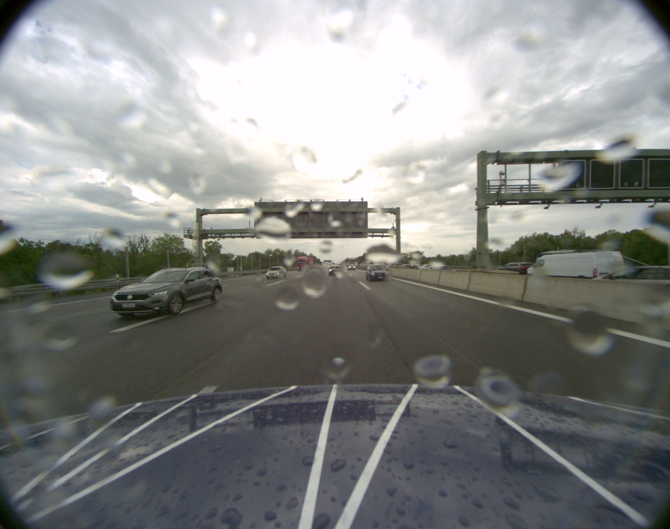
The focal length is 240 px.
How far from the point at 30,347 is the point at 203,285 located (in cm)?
459

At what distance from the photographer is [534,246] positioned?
73.7 meters

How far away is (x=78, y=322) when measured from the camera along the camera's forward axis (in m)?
7.72

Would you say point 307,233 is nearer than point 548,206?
No

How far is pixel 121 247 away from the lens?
23.9m

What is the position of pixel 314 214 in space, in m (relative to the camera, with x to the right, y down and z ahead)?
(-3.29, -7.90, 35.31)

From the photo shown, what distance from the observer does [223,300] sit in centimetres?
1164

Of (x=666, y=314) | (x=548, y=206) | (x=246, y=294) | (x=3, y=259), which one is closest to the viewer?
(x=666, y=314)

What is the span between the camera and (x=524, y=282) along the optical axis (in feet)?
27.8

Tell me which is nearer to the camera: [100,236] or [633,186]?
[633,186]

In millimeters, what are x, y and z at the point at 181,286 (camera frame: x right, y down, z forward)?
(-5425, 692, 8216)

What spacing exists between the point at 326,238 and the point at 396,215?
36.4ft

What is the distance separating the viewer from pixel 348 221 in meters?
35.4

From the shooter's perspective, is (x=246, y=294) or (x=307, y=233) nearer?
(x=246, y=294)

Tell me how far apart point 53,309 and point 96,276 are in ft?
147

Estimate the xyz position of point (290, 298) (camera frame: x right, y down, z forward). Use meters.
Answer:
(-2.28, 1.54, 11.60)

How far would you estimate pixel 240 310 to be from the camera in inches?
342

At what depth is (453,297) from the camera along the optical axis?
10.8 meters

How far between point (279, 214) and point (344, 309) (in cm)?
2974

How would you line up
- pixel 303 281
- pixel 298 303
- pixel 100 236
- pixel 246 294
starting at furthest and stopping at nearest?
1. pixel 100 236
2. pixel 303 281
3. pixel 246 294
4. pixel 298 303

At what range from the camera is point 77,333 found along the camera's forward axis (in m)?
6.26

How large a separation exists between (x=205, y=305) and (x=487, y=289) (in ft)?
39.6

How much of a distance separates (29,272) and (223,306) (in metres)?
57.6
